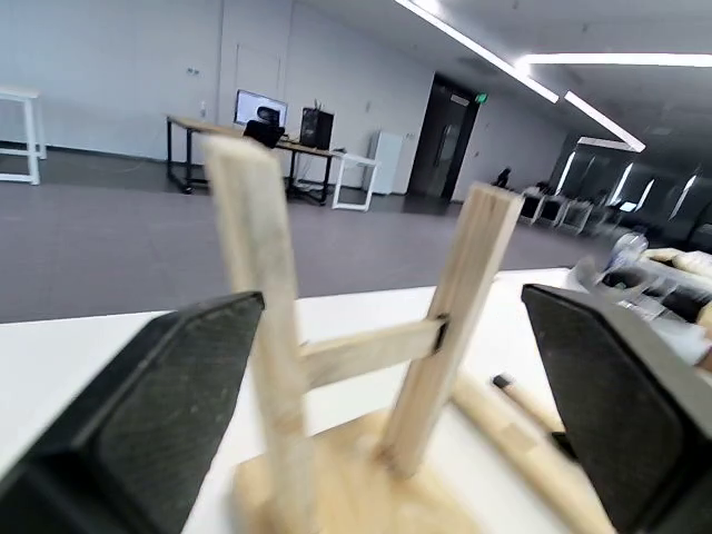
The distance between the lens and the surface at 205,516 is 210 millimeters.
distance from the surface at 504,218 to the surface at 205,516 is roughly 252 millimeters
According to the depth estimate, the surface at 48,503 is 39 millimeters from the camera.
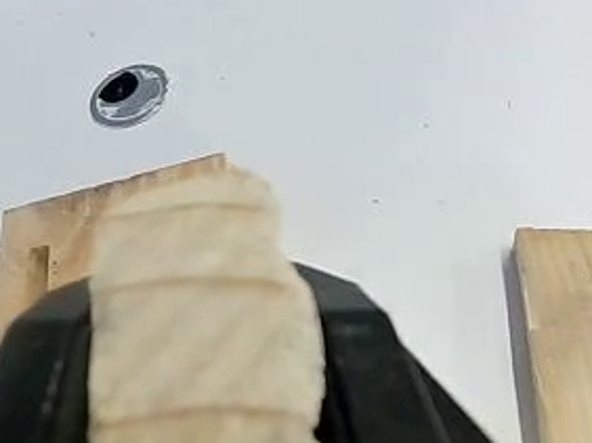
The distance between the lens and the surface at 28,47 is 392 millimeters.
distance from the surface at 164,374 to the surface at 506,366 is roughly 190 millimeters
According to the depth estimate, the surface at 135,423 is 62 millimeters from the camera.
